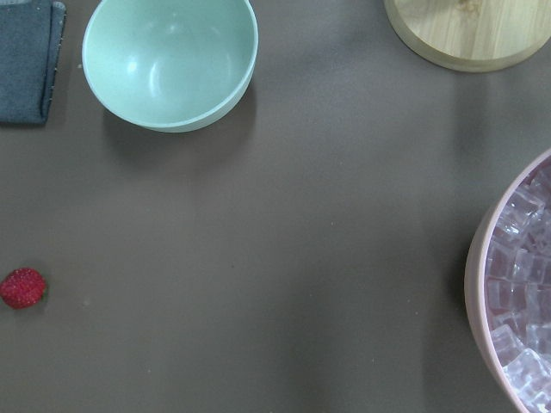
**Guess how far the spot at (60, 392) is from the lens.
(1) 5.9 inches (2) 12.5 inches (3) 26.4 inches (4) 2.8 inches**
2

**Guess how far the spot at (477, 226) is from the lens.
(1) 12.3 inches (2) 7.2 inches**
1

**Guess how far the spot at (79, 264) is from the lens.
(1) 13.1 inches (2) 6.2 inches**
1

**Guess how far the spot at (437, 82) is from the lens.
(1) 134.7 inches (2) 13.2 inches (3) 28.6 inches (4) 62.1 inches**
2

**Guess how far the spot at (523, 383) is from the lens.
(1) 9.2 inches (2) 5.8 inches**
1

**Guess how far the spot at (72, 49) is from the lens.
(1) 14.5 inches (2) 7.1 inches**
1

